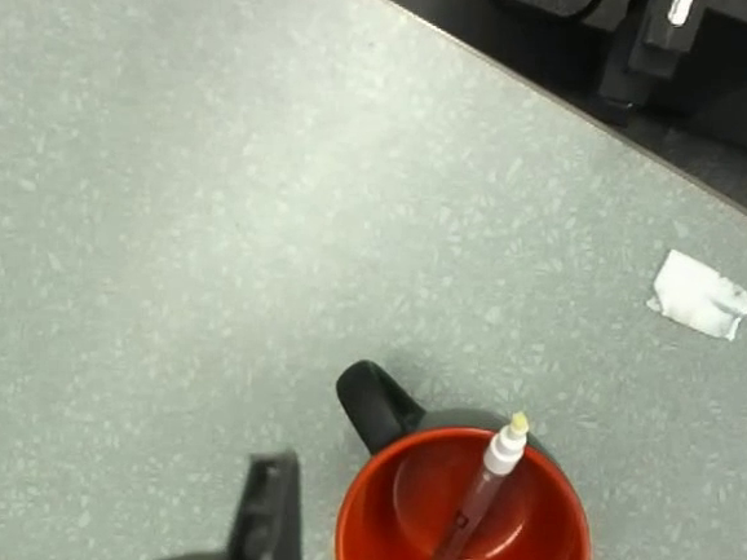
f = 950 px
Width across the white scrap located at (702, 295), please. Give it in inches. Tell me briefly.
1 in wide.
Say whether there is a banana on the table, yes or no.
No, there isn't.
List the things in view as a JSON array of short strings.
["speckled grey-green tabletop", "mug with a red inside and black handle", "marker", "white scrap", "blurry dark gripper part", "dark equipment beyond the table edge"]
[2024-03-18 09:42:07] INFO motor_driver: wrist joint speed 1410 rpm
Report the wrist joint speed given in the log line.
1410 rpm
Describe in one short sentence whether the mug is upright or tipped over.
The mug is standing upright.
If I drew a straight line from the white scrap located at (702, 295) to the marker located at (487, 484), how long would it be, in inches? Tell me briefly.
Around 5 in.
